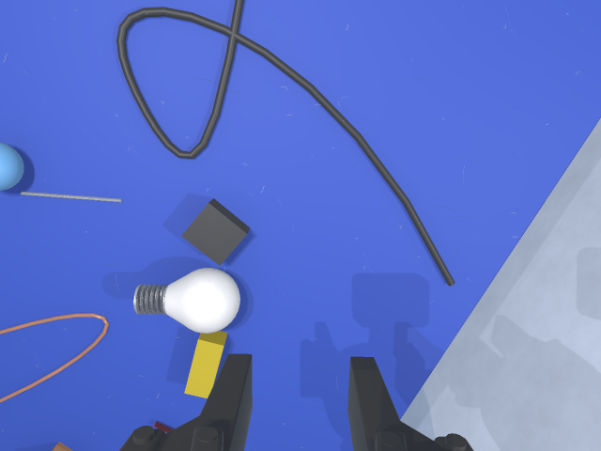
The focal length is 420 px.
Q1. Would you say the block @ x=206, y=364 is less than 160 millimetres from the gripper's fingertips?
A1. no

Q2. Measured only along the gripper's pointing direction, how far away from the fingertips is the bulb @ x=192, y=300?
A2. ~184 millimetres

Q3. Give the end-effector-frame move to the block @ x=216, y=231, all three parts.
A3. 73 millimetres left, 1 millimetre up and 213 millimetres forward

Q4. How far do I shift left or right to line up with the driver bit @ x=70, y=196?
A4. 201 millimetres left

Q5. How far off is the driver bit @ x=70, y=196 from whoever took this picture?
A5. ~360 millimetres

